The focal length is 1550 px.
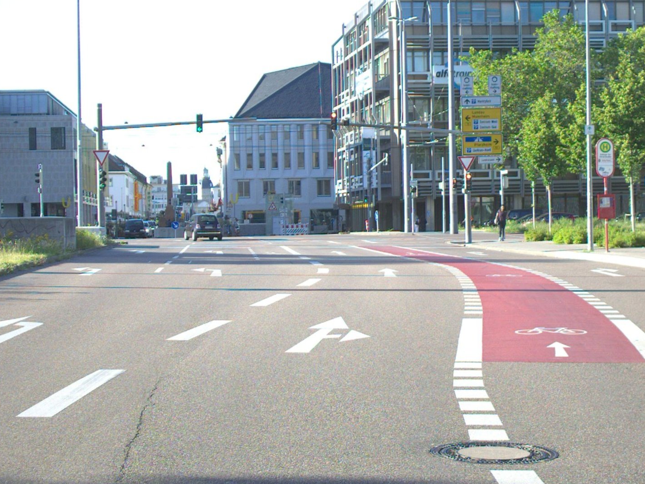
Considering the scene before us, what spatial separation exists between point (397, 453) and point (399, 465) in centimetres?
41

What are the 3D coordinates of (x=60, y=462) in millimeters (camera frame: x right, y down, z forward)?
(-1531, 1281, 9079)

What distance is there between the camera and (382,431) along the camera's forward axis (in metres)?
10.4

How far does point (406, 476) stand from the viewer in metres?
8.79

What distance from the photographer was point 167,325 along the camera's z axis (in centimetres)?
1859

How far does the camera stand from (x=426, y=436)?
1023cm

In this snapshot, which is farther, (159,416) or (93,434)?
(159,416)

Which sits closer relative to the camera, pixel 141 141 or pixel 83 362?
pixel 83 362

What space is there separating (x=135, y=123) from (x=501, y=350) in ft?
181

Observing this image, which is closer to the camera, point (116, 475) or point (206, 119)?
point (116, 475)

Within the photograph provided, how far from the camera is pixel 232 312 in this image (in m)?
20.9

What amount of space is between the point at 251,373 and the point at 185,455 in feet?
14.1

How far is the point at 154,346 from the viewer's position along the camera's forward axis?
629 inches

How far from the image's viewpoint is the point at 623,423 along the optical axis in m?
10.9

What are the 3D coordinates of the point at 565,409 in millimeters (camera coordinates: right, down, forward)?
(1788, 1230, 11445)

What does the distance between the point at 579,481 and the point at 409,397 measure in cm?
345

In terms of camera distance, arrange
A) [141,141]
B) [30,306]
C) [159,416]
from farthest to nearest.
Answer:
[141,141] > [30,306] > [159,416]

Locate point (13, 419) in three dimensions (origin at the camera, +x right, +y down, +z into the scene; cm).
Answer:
(-215, 122, 1080)

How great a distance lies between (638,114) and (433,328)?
3888cm

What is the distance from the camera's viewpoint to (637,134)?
181 feet

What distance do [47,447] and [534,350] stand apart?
7.14 m

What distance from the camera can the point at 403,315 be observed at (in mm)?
20382

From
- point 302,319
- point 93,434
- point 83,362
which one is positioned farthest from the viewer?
point 302,319
